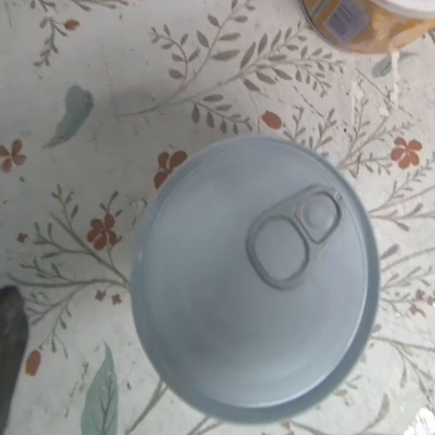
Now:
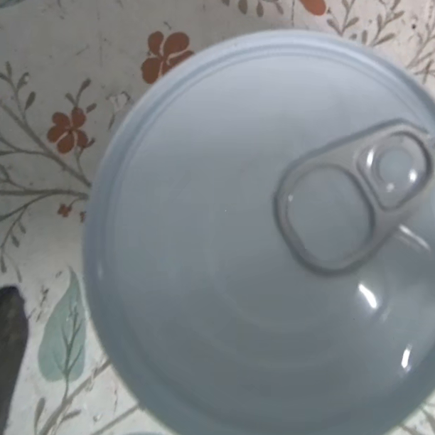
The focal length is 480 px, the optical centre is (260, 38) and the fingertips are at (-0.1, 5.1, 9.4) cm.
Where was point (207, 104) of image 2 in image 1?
[197, 187]
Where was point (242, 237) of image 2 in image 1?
[227, 270]
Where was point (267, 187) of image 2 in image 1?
[241, 236]
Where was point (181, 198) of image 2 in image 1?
[188, 248]
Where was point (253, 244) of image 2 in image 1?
[235, 275]
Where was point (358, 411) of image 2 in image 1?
[311, 381]
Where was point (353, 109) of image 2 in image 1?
[289, 180]
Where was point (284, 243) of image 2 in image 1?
[254, 271]
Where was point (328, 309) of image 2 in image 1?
[285, 311]
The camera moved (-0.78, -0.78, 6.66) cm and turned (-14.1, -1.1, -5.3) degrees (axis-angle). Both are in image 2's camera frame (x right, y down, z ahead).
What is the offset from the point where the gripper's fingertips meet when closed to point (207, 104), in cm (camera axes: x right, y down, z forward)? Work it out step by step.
Match in image 1: (197, 187)
Lens distortion: small, but non-square pixels can throw off triangulation
Depth by eye ≈ 8.8 cm
Right of the camera = (x − centre x) × depth / focal length = (207 − 260) × 8.8 / 480 = -1.0 cm
Down from the camera = (y − centre y) × depth / focal length = (104 − 38) × 8.8 / 480 = 1.2 cm
Offset = (right, down, depth) − fingertips = (-1.0, 1.2, 8.8) − (-0.1, 5.1, 9.4) = (-0.9, -3.9, -0.6) cm
Would the fingertips close on that exact spot? no
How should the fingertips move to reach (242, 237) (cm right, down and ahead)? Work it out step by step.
Match in image 1: (227, 270)
Lens distortion: small
With the camera's turn undone = (227, 270) rotated by (14.1, 1.1, 5.3) degrees = (224, 134)
Shift in y = 134 − 237 = -103 px
Pixels from centre = 134 − 38 = 96 px
Depth = (focal length × move down − pixels from centre × move ahead) / shift = (480 × (-0.78) − 96 × 6.66) / (-103) = (-374.4 − 639.36) / (-103) = -1013.76 / (-103) = 9.8 cm
Right of the camera ≈ -0.4 cm
Down from the camera ≈ 3.8 cm
Offset = (right, down, depth) − fingertips = (-0.4, 3.8, 9.8) − (-0.1, 5.1, 9.4) = (-0.3, -1.3, 0.4) cm
Would the fingertips close on that exact spot? maybe
